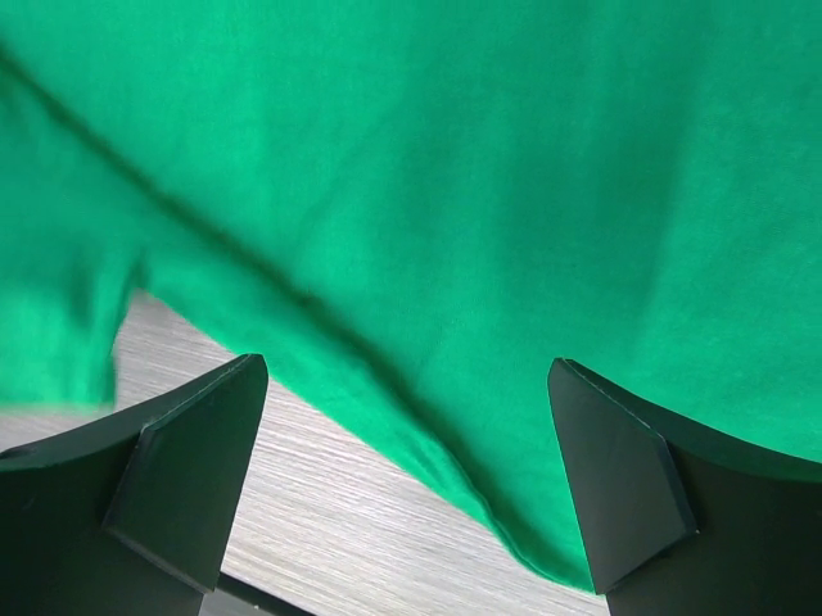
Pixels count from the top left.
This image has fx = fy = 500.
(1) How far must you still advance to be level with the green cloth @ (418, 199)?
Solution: 7.3 cm.
